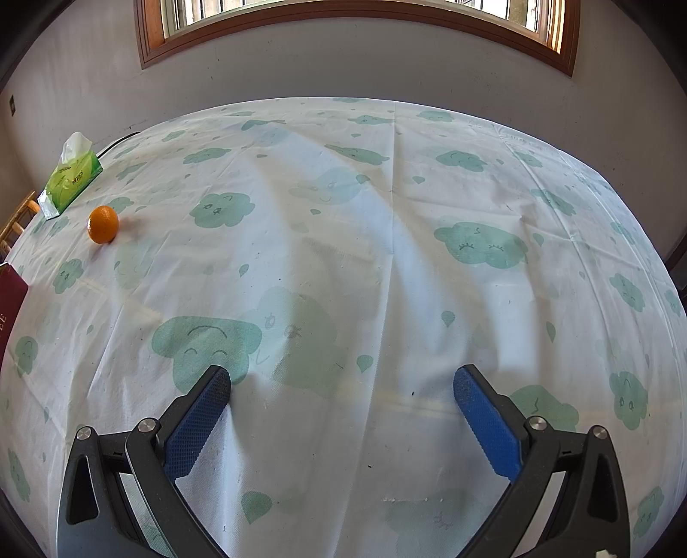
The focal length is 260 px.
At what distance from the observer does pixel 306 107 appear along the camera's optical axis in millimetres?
358

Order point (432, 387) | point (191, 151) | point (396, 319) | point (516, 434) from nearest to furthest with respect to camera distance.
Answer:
point (516, 434)
point (432, 387)
point (396, 319)
point (191, 151)

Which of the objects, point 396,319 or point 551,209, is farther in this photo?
point 551,209

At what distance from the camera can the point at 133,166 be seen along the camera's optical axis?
28.1cm

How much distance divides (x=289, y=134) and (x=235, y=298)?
22.7cm

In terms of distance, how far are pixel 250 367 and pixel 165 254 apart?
11.4cm

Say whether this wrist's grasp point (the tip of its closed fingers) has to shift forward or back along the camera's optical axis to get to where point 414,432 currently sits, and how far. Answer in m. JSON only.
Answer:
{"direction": "back", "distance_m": 0.033}

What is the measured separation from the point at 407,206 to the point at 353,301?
0.307 feet

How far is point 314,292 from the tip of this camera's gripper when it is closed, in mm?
40

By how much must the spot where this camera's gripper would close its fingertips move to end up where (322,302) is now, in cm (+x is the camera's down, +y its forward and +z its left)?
(-3.1, 0.5, 1.1)

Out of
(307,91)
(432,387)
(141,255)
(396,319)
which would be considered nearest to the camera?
(432,387)

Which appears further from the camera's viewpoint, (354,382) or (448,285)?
(448,285)

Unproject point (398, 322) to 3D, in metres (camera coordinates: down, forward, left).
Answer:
(0.015, 0.128, -0.028)

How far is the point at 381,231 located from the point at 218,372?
0.403 feet

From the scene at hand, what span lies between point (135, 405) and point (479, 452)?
0.168m

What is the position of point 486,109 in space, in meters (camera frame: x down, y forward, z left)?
(-0.571, 0.588, -0.452)

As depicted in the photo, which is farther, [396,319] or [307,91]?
[307,91]

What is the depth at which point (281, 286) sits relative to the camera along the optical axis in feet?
0.457

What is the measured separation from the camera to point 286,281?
0.141m

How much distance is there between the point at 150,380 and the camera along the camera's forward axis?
0.349 ft

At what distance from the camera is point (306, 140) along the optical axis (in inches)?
9.65

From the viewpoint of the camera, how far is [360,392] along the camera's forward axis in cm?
10.7

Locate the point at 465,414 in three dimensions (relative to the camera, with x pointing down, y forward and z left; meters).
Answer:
(0.051, 0.092, -0.051)

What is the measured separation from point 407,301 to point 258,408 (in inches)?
3.51

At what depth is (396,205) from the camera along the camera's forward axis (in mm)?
178

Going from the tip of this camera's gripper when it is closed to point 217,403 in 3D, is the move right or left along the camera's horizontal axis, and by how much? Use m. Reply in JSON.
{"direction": "left", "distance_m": 0.052}

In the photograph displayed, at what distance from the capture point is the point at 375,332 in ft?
0.409
